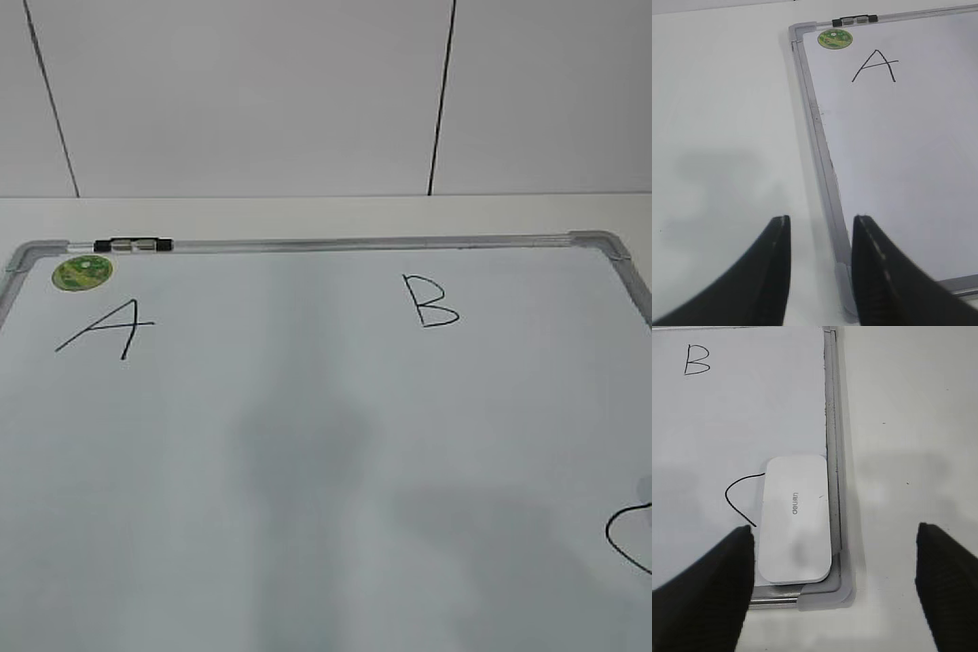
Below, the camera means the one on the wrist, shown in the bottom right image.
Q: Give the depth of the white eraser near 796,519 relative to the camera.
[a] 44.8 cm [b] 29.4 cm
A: [b] 29.4 cm
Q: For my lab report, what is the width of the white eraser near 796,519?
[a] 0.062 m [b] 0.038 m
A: [a] 0.062 m
